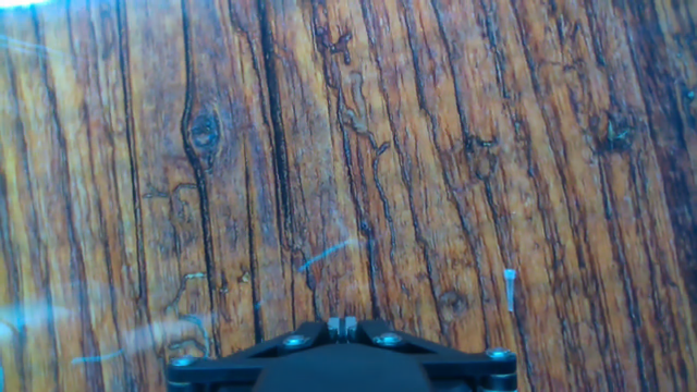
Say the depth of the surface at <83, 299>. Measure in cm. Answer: That's 32.0 cm.
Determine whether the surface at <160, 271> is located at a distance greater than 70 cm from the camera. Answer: no
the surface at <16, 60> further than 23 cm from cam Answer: yes
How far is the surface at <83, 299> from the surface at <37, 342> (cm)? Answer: Best guess: 4.3 cm.
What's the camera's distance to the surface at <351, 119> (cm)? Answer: The surface at <351, 119> sits about 30.4 cm away.
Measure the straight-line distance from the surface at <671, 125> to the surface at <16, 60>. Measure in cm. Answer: They're about 41.4 cm apart.
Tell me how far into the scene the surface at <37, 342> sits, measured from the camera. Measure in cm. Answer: Maybe 32.3 cm.
